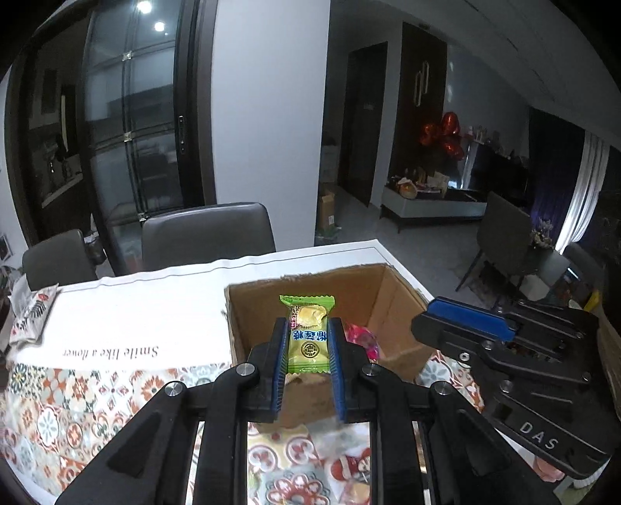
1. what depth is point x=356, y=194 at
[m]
3.130 m
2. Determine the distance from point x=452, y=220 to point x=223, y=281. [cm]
298.0 cm
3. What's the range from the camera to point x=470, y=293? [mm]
1584 mm
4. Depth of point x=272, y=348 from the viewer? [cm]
9.8 cm
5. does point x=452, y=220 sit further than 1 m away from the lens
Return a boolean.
true
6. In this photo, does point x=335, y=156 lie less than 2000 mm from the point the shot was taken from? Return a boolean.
false
